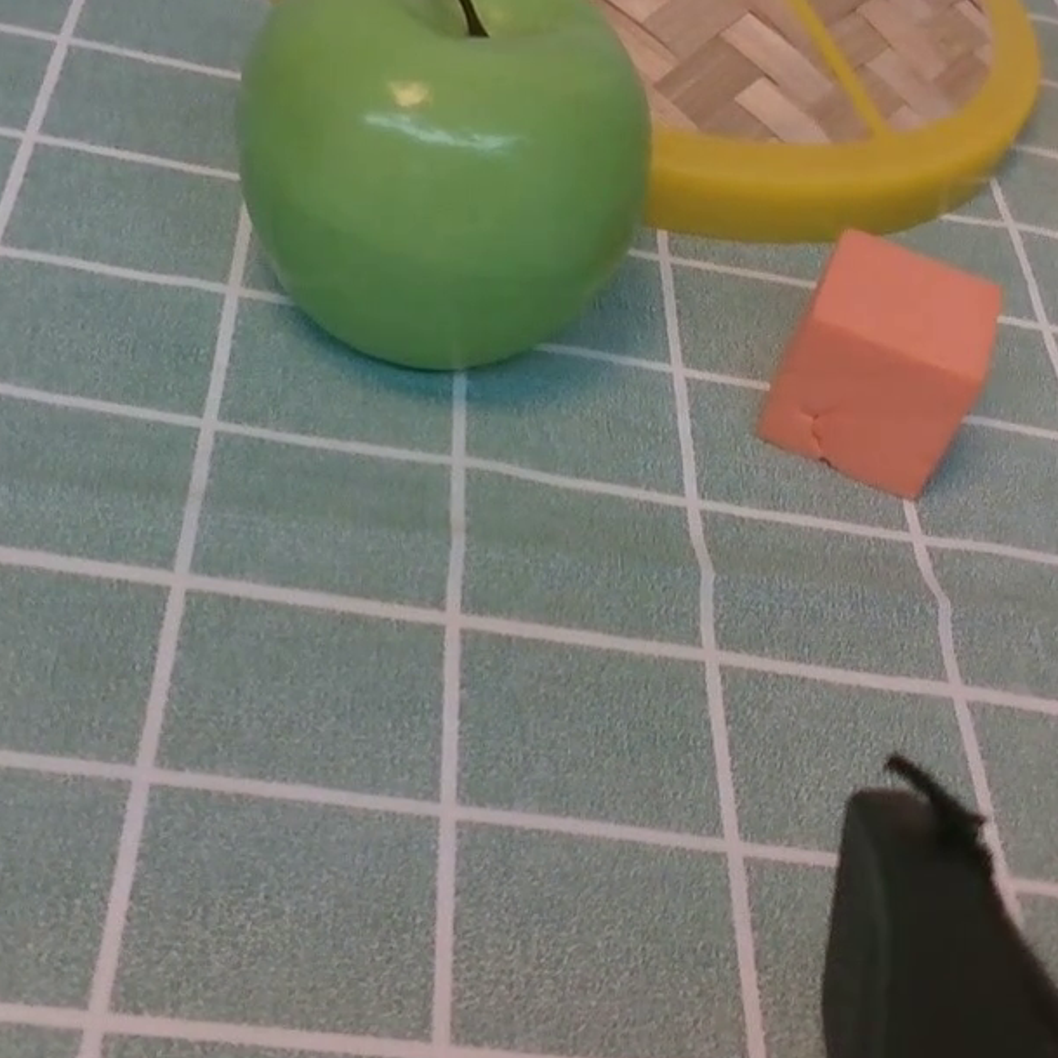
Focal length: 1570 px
**Question:** Estimate where the green apple is relative to the camera in 3D, returning x, y, z in cm with axes x right, y up, z forward.
**Answer:** (-0.5, 7.2, 27.5)

